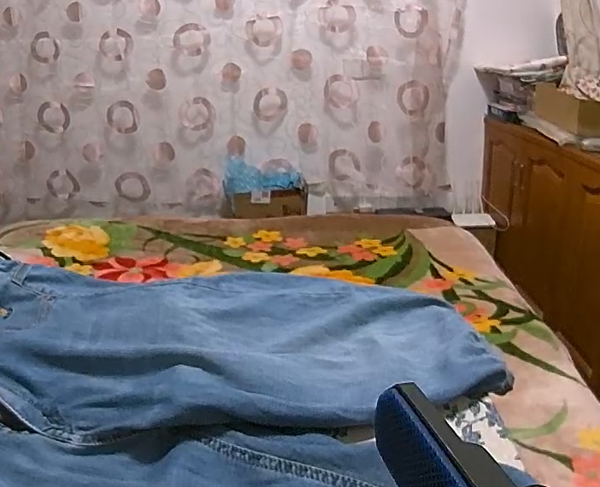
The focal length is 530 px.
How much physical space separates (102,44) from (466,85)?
153.6cm

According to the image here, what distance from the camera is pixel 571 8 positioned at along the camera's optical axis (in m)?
1.79

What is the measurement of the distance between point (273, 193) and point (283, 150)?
0.26 m

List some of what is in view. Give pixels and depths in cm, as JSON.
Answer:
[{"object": "flowered blanket", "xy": [247, 254], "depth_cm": 129.4}]

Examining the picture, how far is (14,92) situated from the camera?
207.0 centimetres

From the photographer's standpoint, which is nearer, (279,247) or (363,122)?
(279,247)

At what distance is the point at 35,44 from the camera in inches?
79.54

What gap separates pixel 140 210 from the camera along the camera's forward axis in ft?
7.42

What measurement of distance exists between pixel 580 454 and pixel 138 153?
2019mm

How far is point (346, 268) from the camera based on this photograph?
3.970ft

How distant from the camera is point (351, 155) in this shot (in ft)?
7.33

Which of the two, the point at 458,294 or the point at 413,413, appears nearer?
the point at 413,413

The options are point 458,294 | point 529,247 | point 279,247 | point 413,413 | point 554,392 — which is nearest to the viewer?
point 413,413

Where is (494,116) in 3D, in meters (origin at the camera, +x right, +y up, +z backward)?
(0.850, 0.522, -2.174)

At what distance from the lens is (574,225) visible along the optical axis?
157.3 cm

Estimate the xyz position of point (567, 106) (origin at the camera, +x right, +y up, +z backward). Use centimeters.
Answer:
(93.2, 44.4, -164.1)

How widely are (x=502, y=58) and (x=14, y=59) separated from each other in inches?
83.15

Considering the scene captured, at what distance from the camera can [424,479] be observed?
0.10m
